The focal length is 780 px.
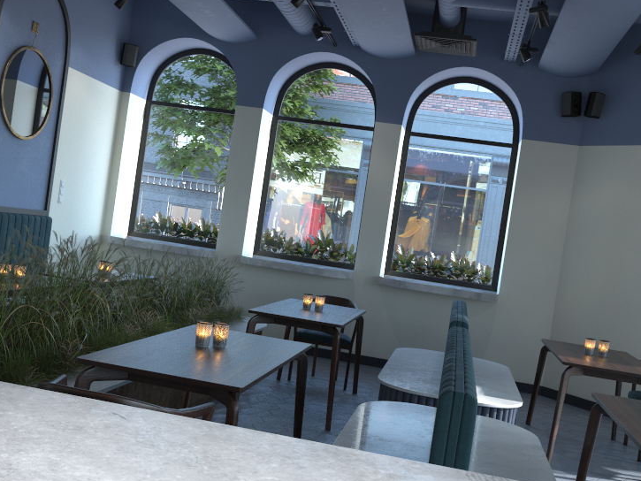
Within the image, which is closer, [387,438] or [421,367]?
[387,438]

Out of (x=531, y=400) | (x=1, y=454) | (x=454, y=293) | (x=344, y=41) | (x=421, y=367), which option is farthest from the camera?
(x=344, y=41)

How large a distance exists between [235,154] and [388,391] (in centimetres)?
444

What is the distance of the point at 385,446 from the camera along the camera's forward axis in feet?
11.9

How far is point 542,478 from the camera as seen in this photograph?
3.46 meters

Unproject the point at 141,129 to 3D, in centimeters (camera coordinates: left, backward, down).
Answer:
(220, -964, -136)

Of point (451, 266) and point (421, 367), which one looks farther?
point (451, 266)

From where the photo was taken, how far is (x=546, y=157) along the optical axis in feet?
27.4

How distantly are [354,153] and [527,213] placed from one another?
213 cm

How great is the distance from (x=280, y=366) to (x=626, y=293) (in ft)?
16.7

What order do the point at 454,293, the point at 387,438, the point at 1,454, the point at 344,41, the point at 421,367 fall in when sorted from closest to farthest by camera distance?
the point at 1,454
the point at 387,438
the point at 421,367
the point at 454,293
the point at 344,41

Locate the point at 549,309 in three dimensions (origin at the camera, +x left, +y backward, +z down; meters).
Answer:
(-2.44, -8.33, 0.74)

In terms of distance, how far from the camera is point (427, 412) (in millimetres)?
4499

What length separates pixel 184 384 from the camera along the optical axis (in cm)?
321

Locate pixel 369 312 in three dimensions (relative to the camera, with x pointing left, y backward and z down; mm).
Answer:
(-538, -8666, 798)

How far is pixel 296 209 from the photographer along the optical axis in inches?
368

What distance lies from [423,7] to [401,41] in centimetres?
64

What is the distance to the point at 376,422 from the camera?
4080 mm

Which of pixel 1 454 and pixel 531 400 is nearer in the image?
pixel 1 454

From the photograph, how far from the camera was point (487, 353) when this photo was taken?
27.7ft

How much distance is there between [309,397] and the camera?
6.57 metres

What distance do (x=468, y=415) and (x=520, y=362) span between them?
20.2 ft

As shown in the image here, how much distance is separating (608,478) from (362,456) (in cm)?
488
